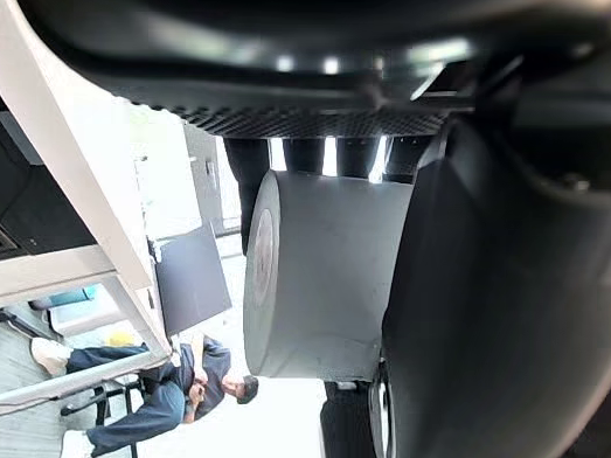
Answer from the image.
The depth at the spot at pixel 358,286 is 3.7 inches.
The photo places the spot at pixel 126,290 at a depth of 29.6 inches.
Depth comparison of the spot at pixel 499,229 and the spot at pixel 87,261: the farther is the spot at pixel 87,261.
From the viewpoint of this photo, the spot at pixel 340,365 is 4.1 inches away.
The depth of the spot at pixel 251,363 is 4.5 inches.
The direct distance between the spot at pixel 126,290 and the spot at pixel 251,363 works out to 29.0 inches.
